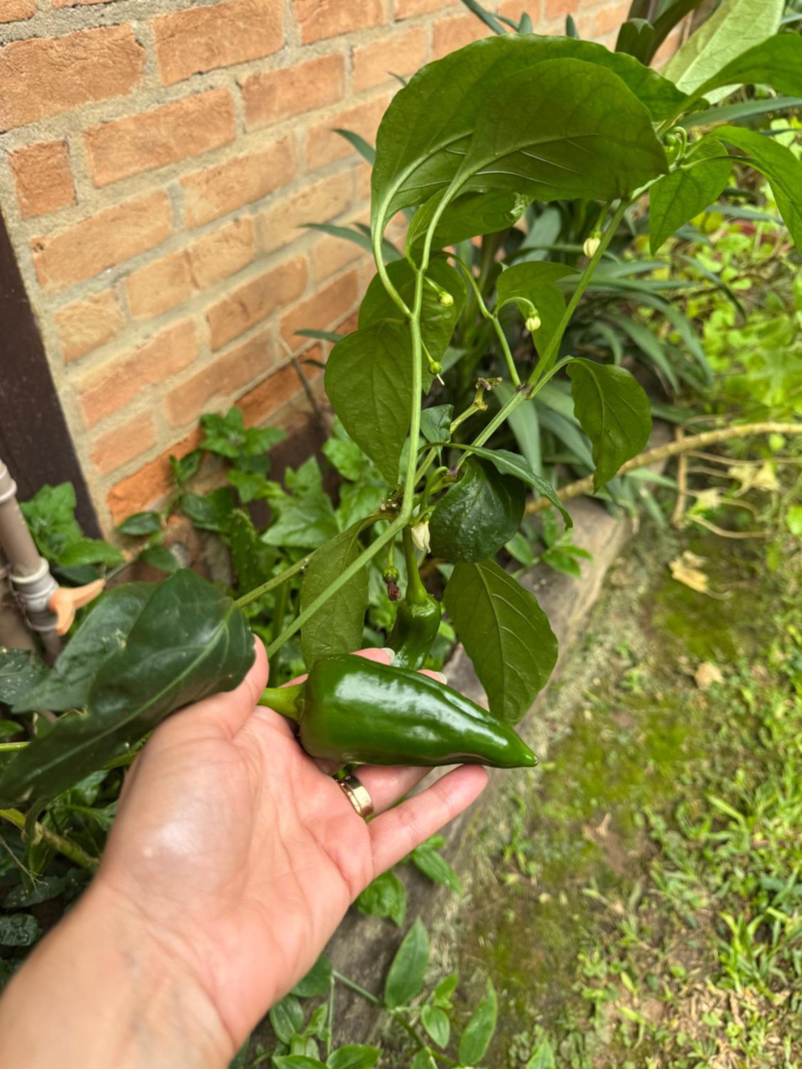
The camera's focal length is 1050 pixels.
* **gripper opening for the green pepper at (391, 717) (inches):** 1.8
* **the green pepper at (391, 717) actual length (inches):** 5.0
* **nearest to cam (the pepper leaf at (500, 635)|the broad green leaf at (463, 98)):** broad green leaf
